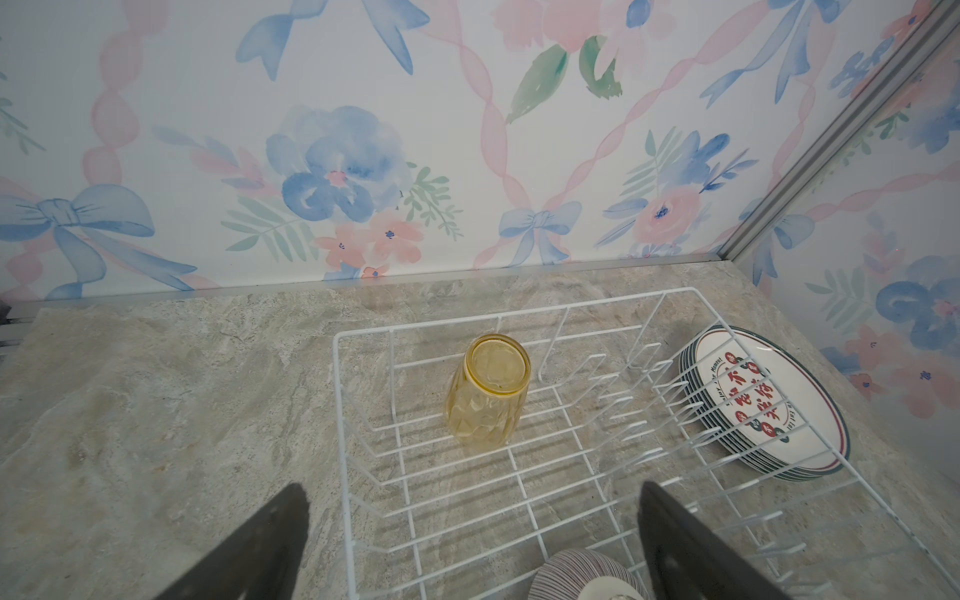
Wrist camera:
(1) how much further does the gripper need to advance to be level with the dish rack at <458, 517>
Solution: 14.7cm
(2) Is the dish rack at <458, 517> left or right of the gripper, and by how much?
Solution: 1.1cm left
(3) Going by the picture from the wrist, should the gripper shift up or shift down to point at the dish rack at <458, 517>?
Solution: Down
